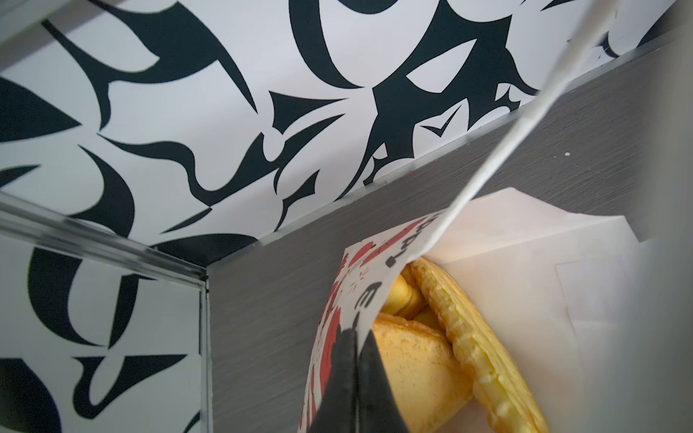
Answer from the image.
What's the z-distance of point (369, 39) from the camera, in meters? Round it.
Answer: Maybe 0.32 m.
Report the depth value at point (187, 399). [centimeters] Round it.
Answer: Approximately 43 cm.
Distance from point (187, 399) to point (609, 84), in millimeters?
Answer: roughly 952 mm
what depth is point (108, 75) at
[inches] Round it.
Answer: Estimated at 10 in.
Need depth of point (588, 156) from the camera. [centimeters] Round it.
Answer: 41 cm, roughly.
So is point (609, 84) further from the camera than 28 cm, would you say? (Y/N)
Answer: Y
